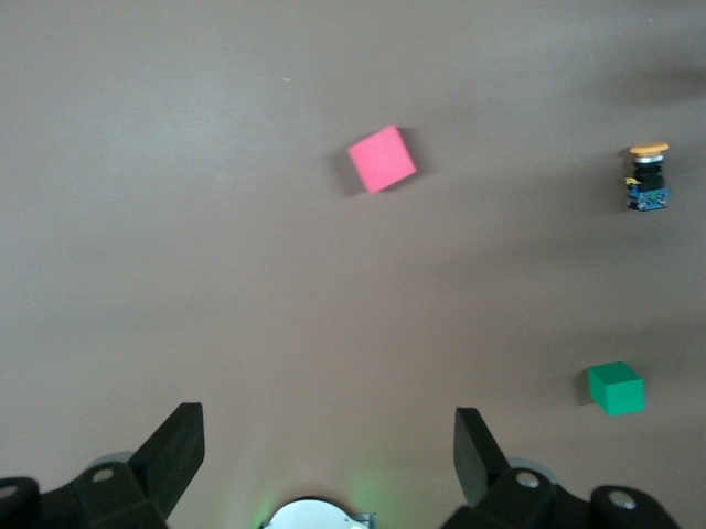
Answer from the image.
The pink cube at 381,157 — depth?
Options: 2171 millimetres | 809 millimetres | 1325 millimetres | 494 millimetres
494 millimetres

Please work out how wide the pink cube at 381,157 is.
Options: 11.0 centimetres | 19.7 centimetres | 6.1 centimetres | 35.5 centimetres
6.1 centimetres

